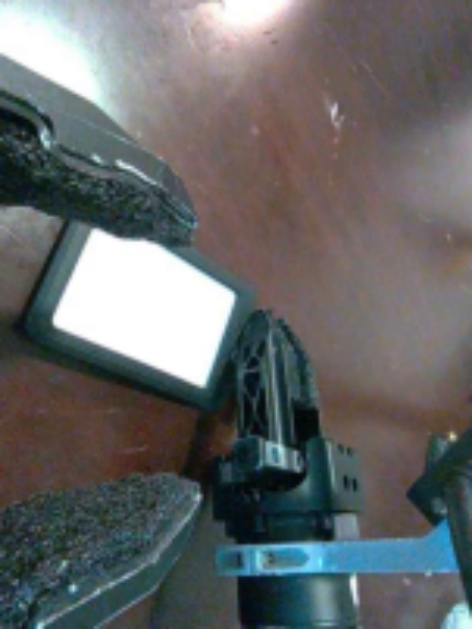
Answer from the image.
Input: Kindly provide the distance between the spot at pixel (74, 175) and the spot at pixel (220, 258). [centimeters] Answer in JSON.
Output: {"result_cm": 15.7}
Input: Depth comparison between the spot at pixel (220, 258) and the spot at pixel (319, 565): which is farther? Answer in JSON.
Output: {"result": "spot at pixel (220, 258)"}
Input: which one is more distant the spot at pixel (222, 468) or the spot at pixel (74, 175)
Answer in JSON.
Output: {"result": "spot at pixel (222, 468)"}
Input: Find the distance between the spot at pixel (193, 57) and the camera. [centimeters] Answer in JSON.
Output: {"result_cm": 21.1}
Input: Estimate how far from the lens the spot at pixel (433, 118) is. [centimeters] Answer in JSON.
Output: {"result_cm": 35.4}
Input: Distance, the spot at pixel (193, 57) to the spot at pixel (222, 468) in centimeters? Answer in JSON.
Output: {"result_cm": 19.0}
